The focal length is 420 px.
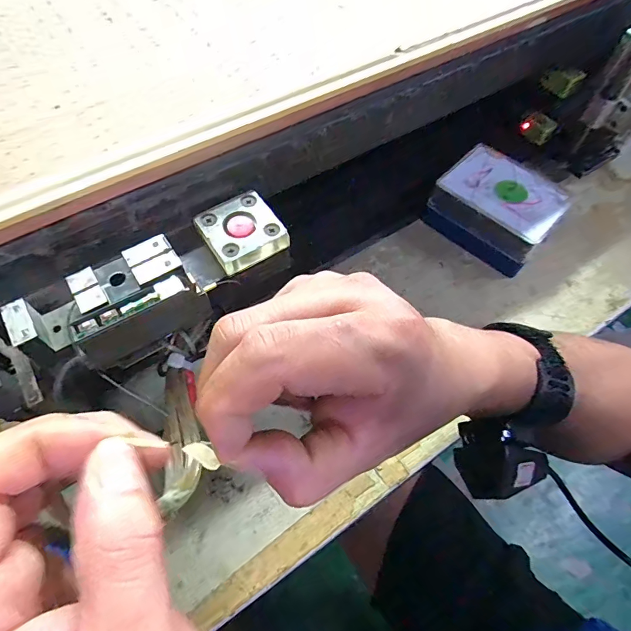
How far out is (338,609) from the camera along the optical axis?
809mm

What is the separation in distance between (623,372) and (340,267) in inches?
9.33

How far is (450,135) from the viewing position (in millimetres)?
396

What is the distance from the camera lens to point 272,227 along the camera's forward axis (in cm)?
23.4

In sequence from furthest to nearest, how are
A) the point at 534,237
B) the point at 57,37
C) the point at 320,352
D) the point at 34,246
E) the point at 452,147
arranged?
the point at 452,147 > the point at 534,237 > the point at 57,37 > the point at 34,246 > the point at 320,352

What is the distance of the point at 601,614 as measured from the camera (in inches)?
31.47

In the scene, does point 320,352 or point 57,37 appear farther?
point 57,37

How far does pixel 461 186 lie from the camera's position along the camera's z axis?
0.387m

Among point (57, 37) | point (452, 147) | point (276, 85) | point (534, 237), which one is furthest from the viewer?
point (452, 147)

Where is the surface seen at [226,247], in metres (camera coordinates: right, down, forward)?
(-0.048, -0.037, 0.225)

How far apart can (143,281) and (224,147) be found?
0.089m

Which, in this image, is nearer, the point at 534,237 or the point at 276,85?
the point at 276,85

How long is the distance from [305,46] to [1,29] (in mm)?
209

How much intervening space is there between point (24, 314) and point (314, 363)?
0.484 feet

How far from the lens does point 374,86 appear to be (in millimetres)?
260

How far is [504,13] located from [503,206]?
0.481ft

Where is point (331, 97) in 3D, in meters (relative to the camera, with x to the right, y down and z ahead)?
(0.010, -0.131, 0.250)

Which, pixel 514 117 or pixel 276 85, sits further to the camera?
pixel 514 117

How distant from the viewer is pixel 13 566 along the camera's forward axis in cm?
11.0

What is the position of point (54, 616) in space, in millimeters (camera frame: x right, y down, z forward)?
(-69, 79, 109)

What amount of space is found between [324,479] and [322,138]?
0.662 feet

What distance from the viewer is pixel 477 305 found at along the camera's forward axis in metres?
0.386

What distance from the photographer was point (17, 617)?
4.17 inches
